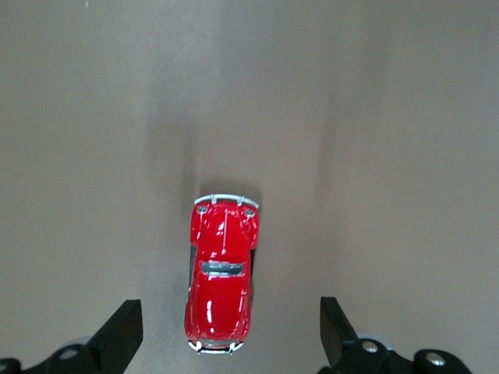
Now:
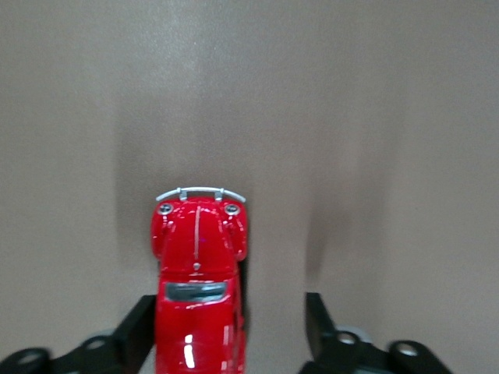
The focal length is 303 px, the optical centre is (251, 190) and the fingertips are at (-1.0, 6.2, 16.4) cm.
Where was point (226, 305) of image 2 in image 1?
[243, 280]
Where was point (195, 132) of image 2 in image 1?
[216, 141]
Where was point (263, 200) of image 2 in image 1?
[273, 200]
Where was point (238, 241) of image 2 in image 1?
[253, 235]
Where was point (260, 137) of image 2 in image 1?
[270, 147]
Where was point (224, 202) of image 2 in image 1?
[244, 207]
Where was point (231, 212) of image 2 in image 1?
[249, 214]
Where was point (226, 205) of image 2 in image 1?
[245, 209]
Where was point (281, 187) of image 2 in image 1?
[287, 189]
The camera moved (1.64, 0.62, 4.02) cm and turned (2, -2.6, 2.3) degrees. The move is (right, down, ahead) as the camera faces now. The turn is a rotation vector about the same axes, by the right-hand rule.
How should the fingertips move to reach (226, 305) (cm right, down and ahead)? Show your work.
Match in image 1: (243, 280)
Lens distortion: small
Corrected for the turn = (243, 280) rotated by (-2, 2.6, -2.3) degrees = (261, 292)
Disparity in x = 261 − 226 = 35 px
Pixels from centre = 261 − 251 = 10 px
Depth = (focal length × move right − pixels from centre × move ahead) ÷ disparity = (303 × 1.64 − 10 × 4.02) ÷ 35 = (496.92 − 40.2) ÷ 35 = 456.72 ÷ 35 = 13.0 cm
Right of the camera = (x − centre x) × depth ÷ focal length = (226 − 251) × 13.0 ÷ 303 = -1.1 cm
Down from the camera = (y − centre y) × depth ÷ focal length = (305 − 190) × 13.0 ÷ 303 = 4.9 cm
Offset = (right, down, depth) − fingertips = (-1.1, 4.9, 13.0) − (-1.0, 6.2, 16.4) = (-0.1, -1.3, -3.4) cm
Between the fingers? maybe
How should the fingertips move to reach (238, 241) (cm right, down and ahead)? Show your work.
Match in image 1: (253, 235)
Lens distortion: small
Corrected for the turn = (253, 235) rotated by (-2, 2.6, -2.3) degrees = (269, 246)
Disparity in x = 269 − 238 = 31 px
Pixels from centre = 269 − 251 = 18 px
Depth = (focal length × move right − pixels from centre × move ahead) ÷ disparity = (303 × 1.64 − 18 × 4.02) ÷ 31 = (496.92 − 72.36) ÷ 31 = 424.56 ÷ 31 = 13.7 cm
Right of the camera = (x − centre x) × depth ÷ focal length = (238 − 251) × 13.7 ÷ 303 = -0.6 cm
Down from the camera = (y − centre y) × depth ÷ focal length = (241 − 190) × 13.7 ÷ 303 = 2.3 cm
Offset = (right, down, depth) − fingertips = (-0.6, 2.3, 13.7) − (-1.0, 6.2, 16.4) = (0.4, -3.9, -2.7) cm
Between the fingers? no
